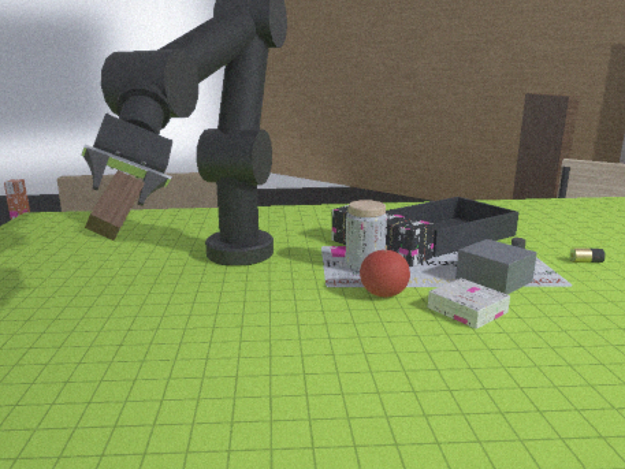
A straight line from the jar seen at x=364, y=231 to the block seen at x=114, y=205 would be 43 cm long.
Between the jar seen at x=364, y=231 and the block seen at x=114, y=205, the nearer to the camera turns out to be the block.
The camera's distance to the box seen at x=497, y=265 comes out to 79 cm.
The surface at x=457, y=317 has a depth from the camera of 71 cm.
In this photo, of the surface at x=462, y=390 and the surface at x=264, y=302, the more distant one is the surface at x=264, y=302.
